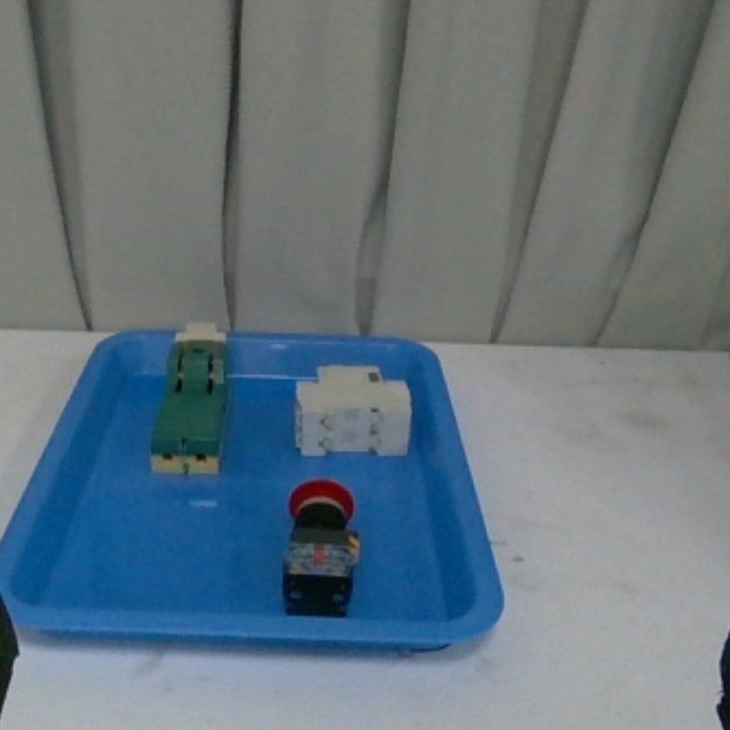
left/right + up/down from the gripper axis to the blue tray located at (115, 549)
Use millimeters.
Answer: You'd move 101 millimeters left and 252 millimeters down.
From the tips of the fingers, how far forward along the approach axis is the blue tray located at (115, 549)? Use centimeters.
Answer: 33.3 centimeters from the fingertips.
